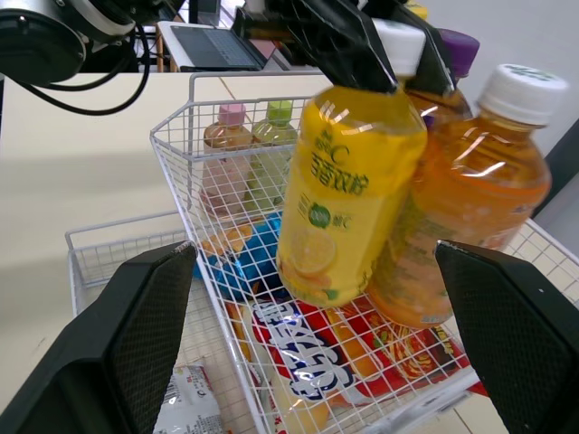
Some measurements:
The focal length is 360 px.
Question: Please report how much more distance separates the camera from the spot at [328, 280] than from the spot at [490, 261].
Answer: About 13.4 centimetres.

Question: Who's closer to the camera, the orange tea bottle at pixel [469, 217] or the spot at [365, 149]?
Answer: The spot at [365, 149].

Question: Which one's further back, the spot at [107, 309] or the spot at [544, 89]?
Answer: The spot at [544, 89].

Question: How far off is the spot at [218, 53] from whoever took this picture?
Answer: About 119.7 centimetres.

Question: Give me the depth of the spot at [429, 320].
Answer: About 24.1 centimetres.

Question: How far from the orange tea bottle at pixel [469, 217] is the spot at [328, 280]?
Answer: About 8.5 centimetres.

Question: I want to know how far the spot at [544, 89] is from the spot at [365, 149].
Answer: About 8.4 centimetres.

